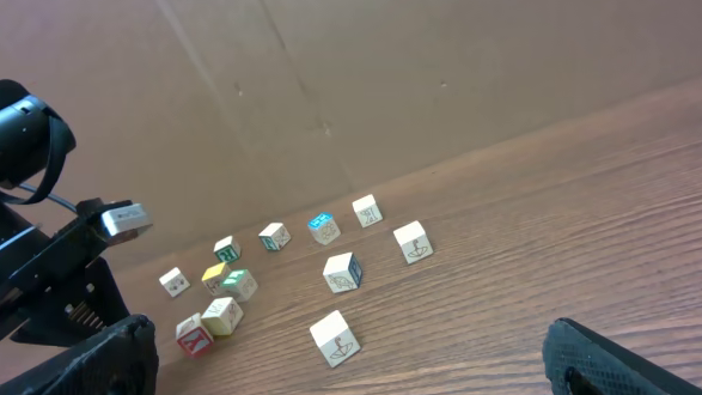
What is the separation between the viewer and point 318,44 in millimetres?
553

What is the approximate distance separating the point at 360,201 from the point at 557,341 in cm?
44.3

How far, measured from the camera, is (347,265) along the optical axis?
0.416 metres

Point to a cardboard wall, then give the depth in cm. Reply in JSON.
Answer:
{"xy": [341, 66], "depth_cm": 56.2}

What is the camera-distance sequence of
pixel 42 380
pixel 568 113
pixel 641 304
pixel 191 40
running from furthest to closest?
pixel 191 40
pixel 568 113
pixel 641 304
pixel 42 380

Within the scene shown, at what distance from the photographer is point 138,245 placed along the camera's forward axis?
801 millimetres

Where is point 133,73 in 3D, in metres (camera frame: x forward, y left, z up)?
(0.620, 0.346, 0.197)

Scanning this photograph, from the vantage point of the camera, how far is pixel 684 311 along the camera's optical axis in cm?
24.7

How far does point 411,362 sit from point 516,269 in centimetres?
12.5

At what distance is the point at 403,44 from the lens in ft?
1.756

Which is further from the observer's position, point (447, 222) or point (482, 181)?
point (482, 181)

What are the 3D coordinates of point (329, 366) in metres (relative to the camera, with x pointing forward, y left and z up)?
(0.344, 0.019, -0.150)

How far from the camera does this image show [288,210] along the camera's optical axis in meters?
0.698

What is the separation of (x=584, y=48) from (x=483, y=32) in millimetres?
133

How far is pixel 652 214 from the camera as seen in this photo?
1.081 ft

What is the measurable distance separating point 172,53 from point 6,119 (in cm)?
33.8

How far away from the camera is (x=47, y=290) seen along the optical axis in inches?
11.27

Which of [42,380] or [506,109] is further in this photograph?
[506,109]
